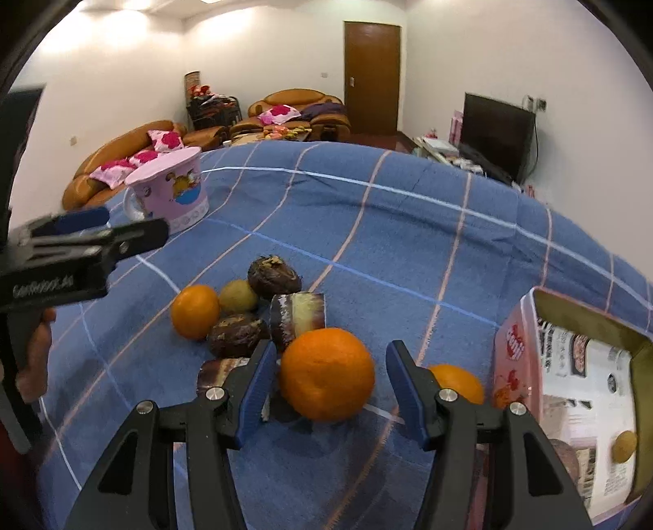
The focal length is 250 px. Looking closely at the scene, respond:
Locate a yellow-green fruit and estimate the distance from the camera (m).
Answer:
[239, 296], 0.157 m

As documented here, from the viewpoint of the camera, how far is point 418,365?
0.141m

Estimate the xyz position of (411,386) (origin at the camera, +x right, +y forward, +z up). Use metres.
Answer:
(0.029, 0.080, -0.037)

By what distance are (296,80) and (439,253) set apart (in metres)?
4.219

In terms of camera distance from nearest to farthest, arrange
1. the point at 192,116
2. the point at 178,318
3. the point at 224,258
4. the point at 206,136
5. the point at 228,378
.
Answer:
the point at 228,378 → the point at 178,318 → the point at 224,258 → the point at 206,136 → the point at 192,116

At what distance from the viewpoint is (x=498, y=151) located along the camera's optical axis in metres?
1.125

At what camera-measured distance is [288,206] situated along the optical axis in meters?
0.257

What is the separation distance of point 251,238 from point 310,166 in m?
0.104

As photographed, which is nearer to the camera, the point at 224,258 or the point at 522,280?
the point at 522,280

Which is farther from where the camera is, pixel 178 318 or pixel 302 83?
pixel 302 83

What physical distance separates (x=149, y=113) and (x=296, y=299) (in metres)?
4.057

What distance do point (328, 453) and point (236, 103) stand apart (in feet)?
14.279

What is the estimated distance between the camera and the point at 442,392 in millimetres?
73

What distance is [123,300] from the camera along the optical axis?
0.173 m

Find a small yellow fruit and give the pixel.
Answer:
(625, 447)

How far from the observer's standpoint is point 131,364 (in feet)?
0.438

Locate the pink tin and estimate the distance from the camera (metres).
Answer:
(515, 351), 0.112 metres

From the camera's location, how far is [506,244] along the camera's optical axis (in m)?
0.172

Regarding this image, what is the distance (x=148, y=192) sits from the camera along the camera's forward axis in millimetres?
209

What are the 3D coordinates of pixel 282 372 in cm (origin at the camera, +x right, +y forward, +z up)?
(-2.2, 11.2, -4.3)

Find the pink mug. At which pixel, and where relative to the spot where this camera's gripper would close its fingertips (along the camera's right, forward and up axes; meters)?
(172, 190), offset (-0.172, 0.092, 0.135)
